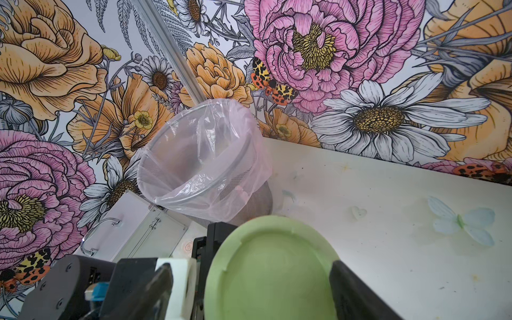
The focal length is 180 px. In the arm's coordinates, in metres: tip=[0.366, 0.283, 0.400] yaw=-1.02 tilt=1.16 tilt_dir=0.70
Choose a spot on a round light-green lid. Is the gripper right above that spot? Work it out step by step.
Round light-green lid: at (272, 270)
Going straight down, the gripper lands at: (258, 273)
Offset right in the image ≈ 0.008 m
Offset up in the image ≈ 0.002 m
Image right, in the arm's axes = (cos(yaw), sin(yaw)) = (cos(-1.02), sin(-1.02)) = (0.523, -0.852)
Image up, in the arm's axes = (-sin(yaw), cos(yaw)) = (0.852, 0.523)
Move = offset right × image right + offset up × image up = 0.008 × (0.523, -0.852) + 0.002 × (0.852, 0.523) = (0.006, -0.006) m
Goal = tip + move = (0.366, 0.283) + (0.006, -0.006) = (0.372, 0.277) m
Distance to move = √(0.006² + (-0.006)²) = 0.008 m
Lined up (within 0.02 m)? 0.008 < 0.02, so yes
